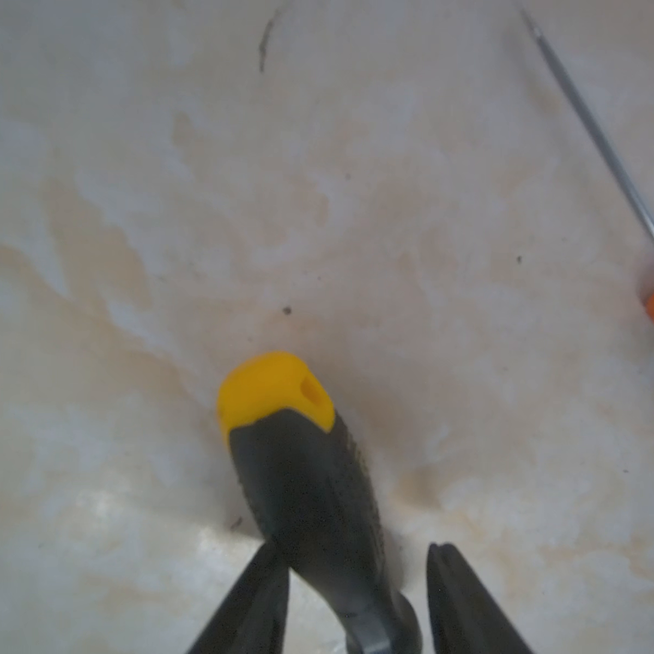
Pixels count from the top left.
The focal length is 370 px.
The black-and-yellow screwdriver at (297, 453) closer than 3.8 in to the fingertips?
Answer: Yes.
